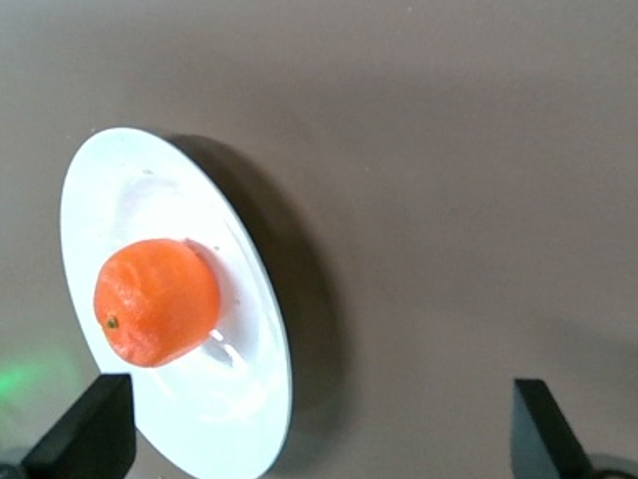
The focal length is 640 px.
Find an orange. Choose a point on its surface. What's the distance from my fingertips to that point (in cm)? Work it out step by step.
Where the fingertips would meet: pixel (328, 391), depth ~ 16.4 cm
Orange: pixel (158, 289), depth ~ 34.6 cm
Forward = object depth - fingertip depth = 34.6 - 16.4 = 18.2 cm
Right of the fingertips ~ -10.4 cm
Down from the fingertips ~ 1.1 cm
Total distance = sqrt(forward**2 + right**2 + down**2) = sqrt(18.2**2 + (-10.4)**2 + 1.1**2) = 21.0 cm
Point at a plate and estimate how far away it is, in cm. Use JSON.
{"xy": [212, 408], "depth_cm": 40.2}
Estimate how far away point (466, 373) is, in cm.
28.7
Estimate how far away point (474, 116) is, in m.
0.254
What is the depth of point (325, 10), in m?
0.291
